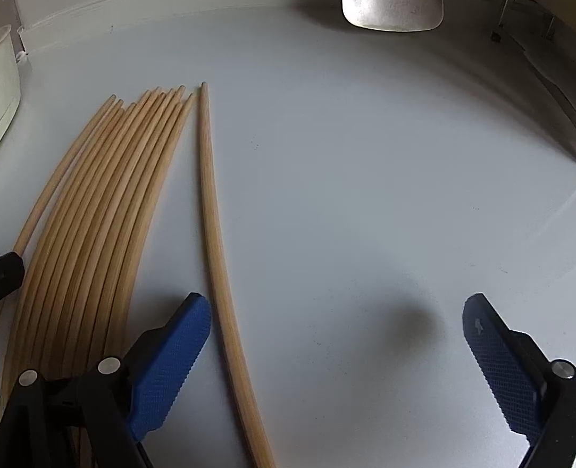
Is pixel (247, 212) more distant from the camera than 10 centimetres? yes
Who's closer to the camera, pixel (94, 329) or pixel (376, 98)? pixel (94, 329)
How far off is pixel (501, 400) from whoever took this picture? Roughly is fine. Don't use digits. seven centimetres
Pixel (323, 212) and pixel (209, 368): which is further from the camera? pixel (323, 212)
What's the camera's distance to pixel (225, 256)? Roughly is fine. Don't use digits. fourteen centimetres
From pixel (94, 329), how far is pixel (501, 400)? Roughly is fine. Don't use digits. fifteen centimetres
